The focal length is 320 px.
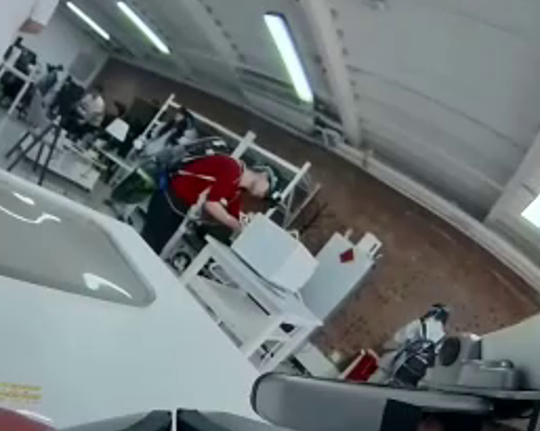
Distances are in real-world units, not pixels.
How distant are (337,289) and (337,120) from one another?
2.158m

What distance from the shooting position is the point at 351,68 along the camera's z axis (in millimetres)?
3304

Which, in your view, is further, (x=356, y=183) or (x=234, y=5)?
(x=356, y=183)

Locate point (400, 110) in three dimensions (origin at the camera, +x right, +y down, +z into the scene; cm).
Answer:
(139.7, -110.1, 340.2)

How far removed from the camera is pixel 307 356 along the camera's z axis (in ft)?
11.957

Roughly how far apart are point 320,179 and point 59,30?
15.918 feet

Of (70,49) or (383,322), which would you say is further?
(70,49)

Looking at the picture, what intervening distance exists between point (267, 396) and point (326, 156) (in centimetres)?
454.3

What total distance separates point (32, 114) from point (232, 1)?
254.2cm

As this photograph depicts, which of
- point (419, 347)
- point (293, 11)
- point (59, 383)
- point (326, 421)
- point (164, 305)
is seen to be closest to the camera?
point (326, 421)

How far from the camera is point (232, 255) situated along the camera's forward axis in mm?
1665

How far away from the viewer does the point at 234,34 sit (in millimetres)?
4072

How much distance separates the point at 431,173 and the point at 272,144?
86.00 inches

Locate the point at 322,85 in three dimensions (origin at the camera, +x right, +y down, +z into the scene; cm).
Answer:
(67.9, -157.8, 391.5)

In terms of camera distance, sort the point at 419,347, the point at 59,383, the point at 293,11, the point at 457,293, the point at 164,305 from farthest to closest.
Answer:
the point at 457,293, the point at 293,11, the point at 419,347, the point at 164,305, the point at 59,383

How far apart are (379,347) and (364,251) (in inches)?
44.13

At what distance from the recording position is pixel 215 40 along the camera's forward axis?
4176 millimetres

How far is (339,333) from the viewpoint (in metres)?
3.690

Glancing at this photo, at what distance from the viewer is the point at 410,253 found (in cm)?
380.9

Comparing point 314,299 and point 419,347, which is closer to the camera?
point 419,347

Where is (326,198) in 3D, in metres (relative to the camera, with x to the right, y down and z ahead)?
(0.742, -0.221, 4.301)

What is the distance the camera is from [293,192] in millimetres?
4110

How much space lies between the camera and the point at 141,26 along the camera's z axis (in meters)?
4.467
